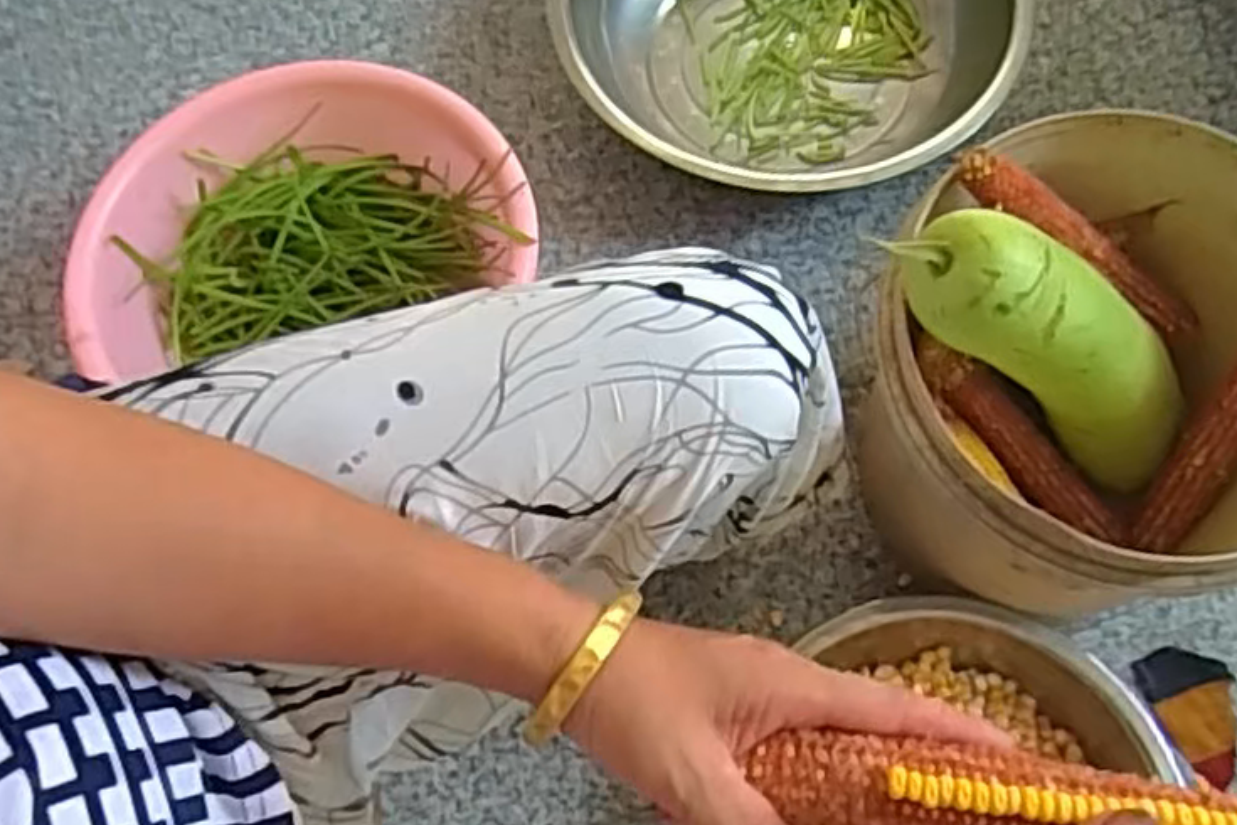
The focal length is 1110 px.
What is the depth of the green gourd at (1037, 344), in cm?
63.9
